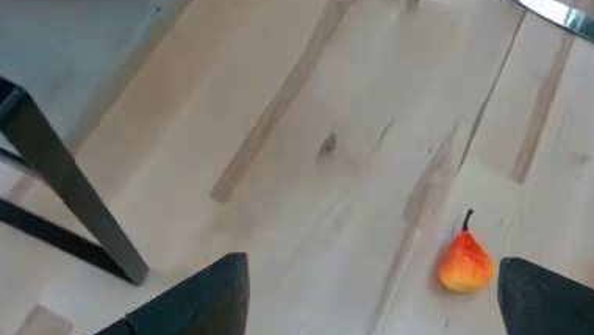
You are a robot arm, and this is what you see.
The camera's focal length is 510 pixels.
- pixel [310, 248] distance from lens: 30 cm
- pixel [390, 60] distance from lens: 36 cm
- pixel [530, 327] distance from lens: 9 cm
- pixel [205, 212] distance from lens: 30 cm
